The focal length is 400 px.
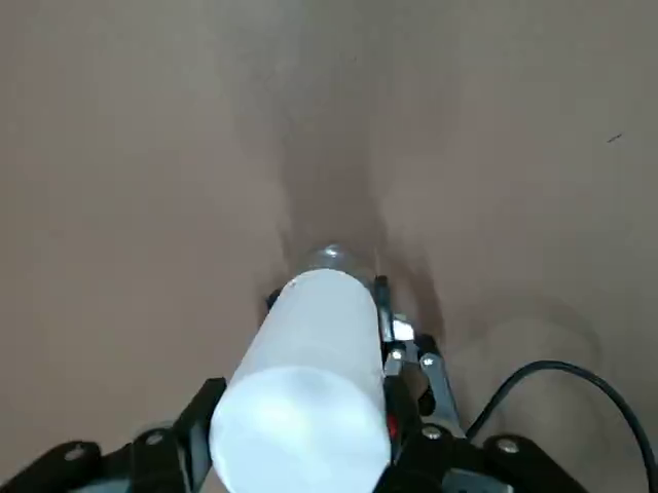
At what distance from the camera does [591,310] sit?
0.300m

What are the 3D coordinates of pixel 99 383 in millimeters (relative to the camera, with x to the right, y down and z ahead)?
(-194, 114, 332)

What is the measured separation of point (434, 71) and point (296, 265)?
0.551ft

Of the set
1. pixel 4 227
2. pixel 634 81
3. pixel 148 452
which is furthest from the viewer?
pixel 4 227

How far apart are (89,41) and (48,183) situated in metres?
0.107

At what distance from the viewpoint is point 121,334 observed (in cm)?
32.2

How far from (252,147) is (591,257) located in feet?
0.857

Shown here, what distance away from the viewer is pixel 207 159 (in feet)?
0.948

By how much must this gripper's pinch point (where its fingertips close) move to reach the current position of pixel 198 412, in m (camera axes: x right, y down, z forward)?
(-0.031, -0.005, -0.036)

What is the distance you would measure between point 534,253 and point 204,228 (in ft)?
0.809

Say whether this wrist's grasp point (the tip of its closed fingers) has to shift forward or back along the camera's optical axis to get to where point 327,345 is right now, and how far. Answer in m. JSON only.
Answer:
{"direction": "back", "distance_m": 0.023}

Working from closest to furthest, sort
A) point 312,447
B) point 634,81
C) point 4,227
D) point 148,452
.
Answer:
1. point 148,452
2. point 312,447
3. point 634,81
4. point 4,227

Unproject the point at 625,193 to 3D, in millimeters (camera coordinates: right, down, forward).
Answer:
(210, -39, 281)

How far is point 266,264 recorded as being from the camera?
304mm

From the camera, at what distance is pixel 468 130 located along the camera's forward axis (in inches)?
10.90

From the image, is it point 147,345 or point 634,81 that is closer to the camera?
point 634,81

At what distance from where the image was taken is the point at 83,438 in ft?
1.128

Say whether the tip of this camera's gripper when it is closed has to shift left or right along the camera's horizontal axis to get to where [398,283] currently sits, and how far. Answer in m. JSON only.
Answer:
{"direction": "right", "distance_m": 0.060}

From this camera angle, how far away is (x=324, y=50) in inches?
10.62

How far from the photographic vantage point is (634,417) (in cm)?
31.5

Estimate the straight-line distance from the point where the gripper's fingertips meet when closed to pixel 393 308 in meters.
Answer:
0.162

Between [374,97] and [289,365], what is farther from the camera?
[374,97]

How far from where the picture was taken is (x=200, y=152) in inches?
11.34

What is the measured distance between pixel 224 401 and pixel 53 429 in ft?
1.064

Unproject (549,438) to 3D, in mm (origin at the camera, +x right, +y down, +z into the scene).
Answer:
(180, 156, 324)

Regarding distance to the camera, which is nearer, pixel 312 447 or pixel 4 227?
pixel 312 447

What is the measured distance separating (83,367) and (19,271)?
92 mm
